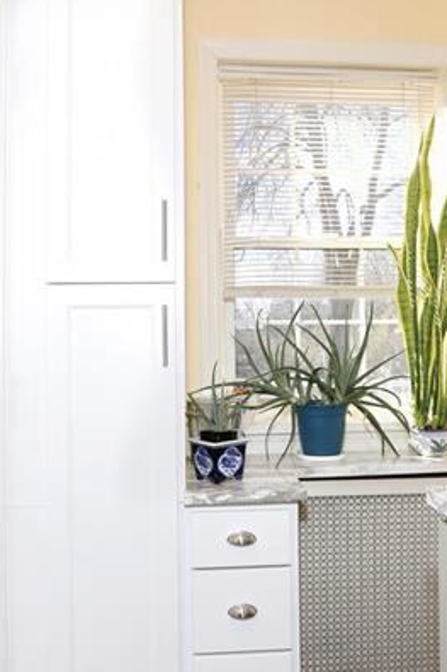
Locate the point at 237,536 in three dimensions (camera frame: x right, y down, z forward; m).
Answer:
(0.04, 0.57, 2.06)

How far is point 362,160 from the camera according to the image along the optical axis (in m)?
2.73

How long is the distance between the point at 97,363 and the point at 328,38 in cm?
155

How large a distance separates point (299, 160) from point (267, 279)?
477 millimetres

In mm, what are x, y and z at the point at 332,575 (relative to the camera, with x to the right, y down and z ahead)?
(359, 788, 2380)

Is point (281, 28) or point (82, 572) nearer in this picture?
point (82, 572)

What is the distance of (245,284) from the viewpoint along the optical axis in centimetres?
269

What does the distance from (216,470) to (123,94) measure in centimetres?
114

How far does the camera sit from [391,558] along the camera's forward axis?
2388mm

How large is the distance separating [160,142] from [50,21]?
1.52ft

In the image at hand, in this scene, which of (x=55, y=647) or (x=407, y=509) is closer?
(x=55, y=647)

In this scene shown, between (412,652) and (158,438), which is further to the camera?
(412,652)

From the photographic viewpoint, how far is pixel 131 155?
79.3 inches

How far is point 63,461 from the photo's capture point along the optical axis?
2000 millimetres

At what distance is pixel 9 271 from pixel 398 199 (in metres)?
1.52

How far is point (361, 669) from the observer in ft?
7.88

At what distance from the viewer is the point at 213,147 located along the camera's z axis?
2.61 metres

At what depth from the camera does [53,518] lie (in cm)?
200

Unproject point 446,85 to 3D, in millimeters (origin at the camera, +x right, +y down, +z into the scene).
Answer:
(866, -973, 2713)

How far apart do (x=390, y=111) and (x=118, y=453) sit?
170 cm

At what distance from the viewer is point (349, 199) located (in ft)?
8.91
